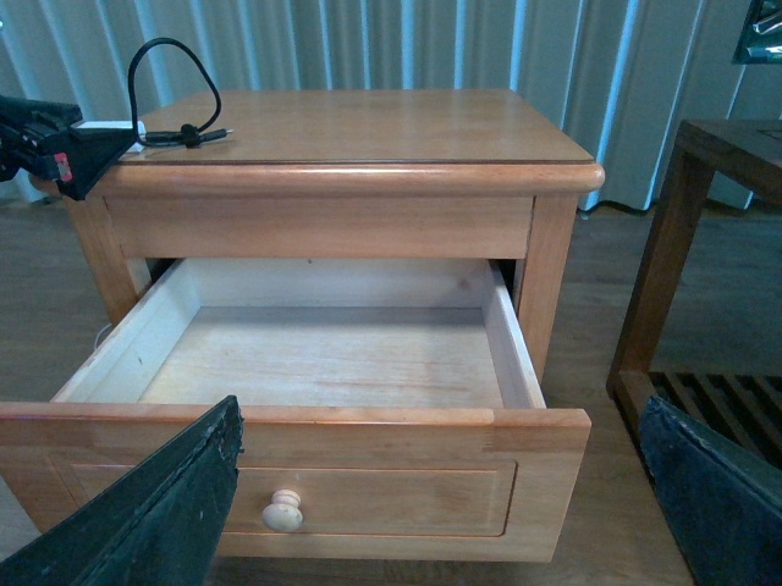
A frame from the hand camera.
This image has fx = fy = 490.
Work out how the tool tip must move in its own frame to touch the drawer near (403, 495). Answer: left by 0.1 centimeters / down by 19.7 centimeters / forward by 13.2 centimeters
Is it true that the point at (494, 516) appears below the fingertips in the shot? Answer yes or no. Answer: yes
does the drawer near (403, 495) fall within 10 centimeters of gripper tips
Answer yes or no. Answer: no
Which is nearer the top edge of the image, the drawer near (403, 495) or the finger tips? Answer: the finger tips
